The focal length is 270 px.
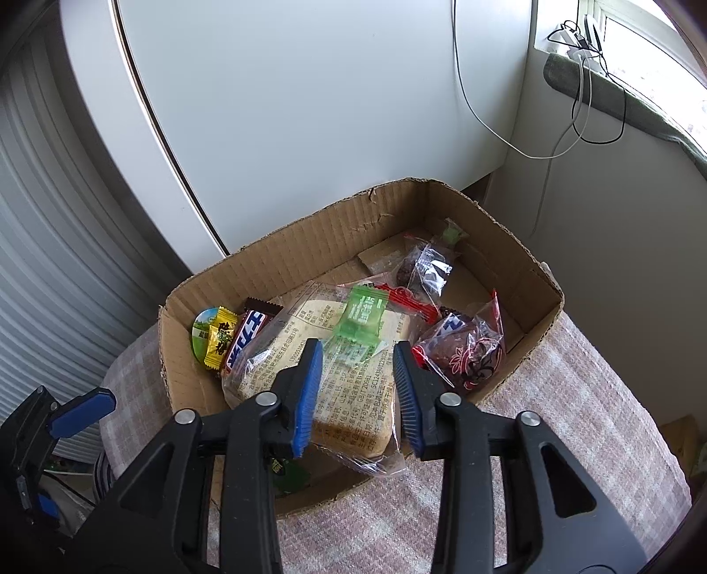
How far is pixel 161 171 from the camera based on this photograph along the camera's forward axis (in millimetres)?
159

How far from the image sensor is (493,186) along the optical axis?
60.8 centimetres

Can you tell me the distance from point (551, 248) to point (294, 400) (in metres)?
0.683

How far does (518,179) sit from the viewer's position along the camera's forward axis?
52.9 centimetres

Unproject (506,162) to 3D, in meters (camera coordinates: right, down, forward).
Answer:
(0.360, -0.278, 0.534)

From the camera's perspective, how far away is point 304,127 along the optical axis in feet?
0.733

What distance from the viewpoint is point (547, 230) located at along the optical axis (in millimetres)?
522

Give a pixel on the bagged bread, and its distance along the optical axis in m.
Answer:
(348, 399), 0.115 m

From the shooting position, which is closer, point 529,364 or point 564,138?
point 529,364

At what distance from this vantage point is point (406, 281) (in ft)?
0.667

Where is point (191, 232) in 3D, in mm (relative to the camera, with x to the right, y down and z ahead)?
(-147, -42, 212)

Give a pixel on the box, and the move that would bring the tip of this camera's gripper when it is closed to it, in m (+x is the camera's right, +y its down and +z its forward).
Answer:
(522, 258), offset (0.123, -0.052, 0.046)

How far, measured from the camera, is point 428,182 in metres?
0.227

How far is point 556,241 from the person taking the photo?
51.2 cm

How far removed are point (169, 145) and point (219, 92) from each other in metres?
0.056

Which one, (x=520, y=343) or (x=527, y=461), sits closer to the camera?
(x=527, y=461)

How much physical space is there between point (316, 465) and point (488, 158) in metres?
0.589

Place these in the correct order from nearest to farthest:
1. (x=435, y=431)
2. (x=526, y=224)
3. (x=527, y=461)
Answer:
(x=527, y=461) → (x=435, y=431) → (x=526, y=224)

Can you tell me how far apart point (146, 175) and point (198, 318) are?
123mm
